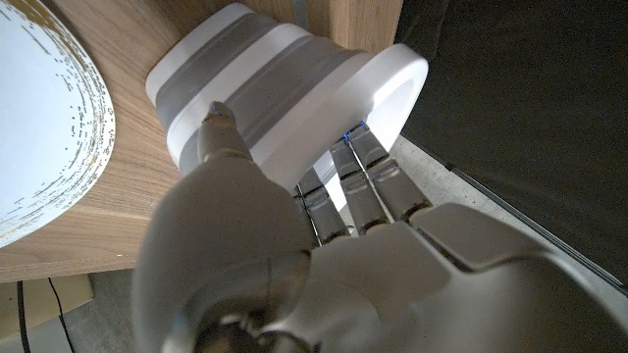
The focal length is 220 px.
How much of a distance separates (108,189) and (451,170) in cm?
99.3

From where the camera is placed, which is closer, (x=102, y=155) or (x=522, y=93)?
(x=102, y=155)

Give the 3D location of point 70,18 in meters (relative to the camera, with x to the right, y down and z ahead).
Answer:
(-0.169, -0.107, 0.155)

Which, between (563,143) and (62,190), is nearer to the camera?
(62,190)

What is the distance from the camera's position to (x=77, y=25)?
6.27 inches

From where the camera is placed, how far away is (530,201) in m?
0.653

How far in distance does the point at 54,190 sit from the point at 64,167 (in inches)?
1.07

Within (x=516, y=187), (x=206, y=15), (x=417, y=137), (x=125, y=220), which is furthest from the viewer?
(x=417, y=137)

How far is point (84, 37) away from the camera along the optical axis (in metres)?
0.166

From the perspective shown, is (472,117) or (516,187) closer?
(472,117)

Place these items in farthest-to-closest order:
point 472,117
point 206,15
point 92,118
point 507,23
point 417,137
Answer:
point 417,137 > point 472,117 > point 507,23 > point 206,15 > point 92,118

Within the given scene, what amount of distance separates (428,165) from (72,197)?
1.032m

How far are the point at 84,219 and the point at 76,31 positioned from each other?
7.98 inches

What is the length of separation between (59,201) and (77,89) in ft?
0.384

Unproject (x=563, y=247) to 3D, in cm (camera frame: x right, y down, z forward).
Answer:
(82.0, 19.3, 70.4)

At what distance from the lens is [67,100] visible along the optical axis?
17.8 cm

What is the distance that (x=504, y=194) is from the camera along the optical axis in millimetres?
721

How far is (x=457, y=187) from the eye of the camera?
2.901 ft

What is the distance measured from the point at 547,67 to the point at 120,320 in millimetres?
1550

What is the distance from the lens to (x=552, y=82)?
384 mm

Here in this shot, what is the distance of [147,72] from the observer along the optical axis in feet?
0.691

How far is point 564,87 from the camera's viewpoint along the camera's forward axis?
377 mm

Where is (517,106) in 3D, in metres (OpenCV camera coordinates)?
(0.440, -0.148, 0.461)
